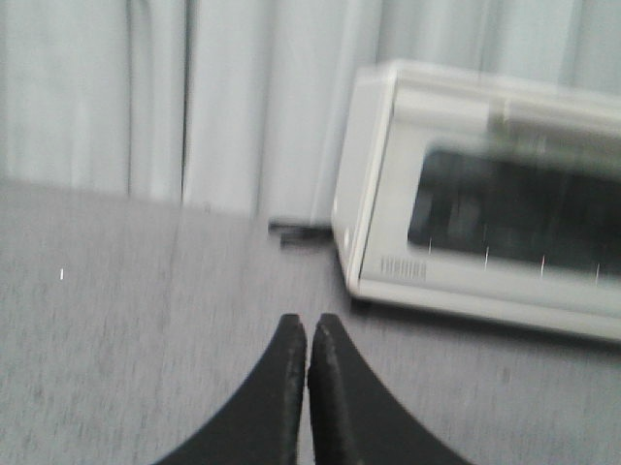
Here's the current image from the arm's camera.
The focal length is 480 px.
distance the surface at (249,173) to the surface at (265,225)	8.1 cm
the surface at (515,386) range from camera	35.3 cm
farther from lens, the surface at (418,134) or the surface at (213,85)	the surface at (213,85)
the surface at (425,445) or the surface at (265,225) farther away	the surface at (265,225)
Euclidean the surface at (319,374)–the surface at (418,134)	31.4 cm
